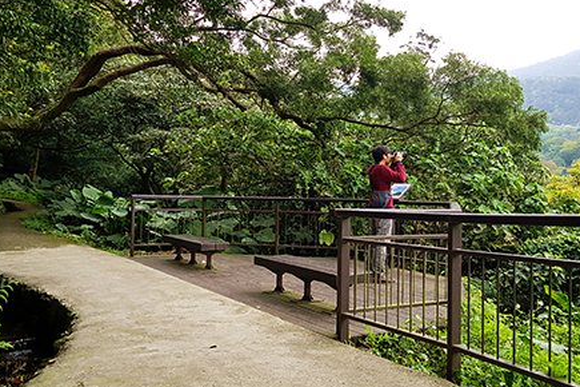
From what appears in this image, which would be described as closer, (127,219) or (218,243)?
(218,243)

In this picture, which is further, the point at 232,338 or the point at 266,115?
the point at 266,115

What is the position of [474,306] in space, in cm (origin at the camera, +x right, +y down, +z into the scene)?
(178, 109, 473)

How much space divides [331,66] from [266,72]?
153 cm

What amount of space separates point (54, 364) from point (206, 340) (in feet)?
3.55

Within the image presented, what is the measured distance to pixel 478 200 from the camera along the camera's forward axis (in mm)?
9250

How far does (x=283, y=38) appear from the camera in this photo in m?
11.6

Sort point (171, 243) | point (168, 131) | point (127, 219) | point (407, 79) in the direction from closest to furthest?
point (171, 243)
point (407, 79)
point (127, 219)
point (168, 131)

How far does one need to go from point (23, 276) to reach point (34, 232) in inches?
218

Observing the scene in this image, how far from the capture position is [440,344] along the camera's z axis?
10.7ft

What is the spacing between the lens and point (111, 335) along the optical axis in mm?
4409

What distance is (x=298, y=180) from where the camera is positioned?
10455 millimetres

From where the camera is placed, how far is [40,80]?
8.48 m

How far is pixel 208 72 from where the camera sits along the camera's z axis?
33.6 feet

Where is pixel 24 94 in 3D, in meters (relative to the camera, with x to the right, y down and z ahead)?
(-7.18, -2.72, 14.06)

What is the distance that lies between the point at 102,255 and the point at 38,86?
308 centimetres

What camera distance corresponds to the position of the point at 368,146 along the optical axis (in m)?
10.5

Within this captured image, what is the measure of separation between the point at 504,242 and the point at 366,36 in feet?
17.2

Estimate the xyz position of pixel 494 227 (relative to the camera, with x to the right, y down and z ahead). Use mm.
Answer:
(3661, 611, 8707)

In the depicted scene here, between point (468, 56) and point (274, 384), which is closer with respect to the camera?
point (274, 384)

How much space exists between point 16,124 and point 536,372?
13.3 metres

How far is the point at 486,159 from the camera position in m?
9.58

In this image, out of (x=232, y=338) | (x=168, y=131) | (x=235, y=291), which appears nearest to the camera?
(x=232, y=338)
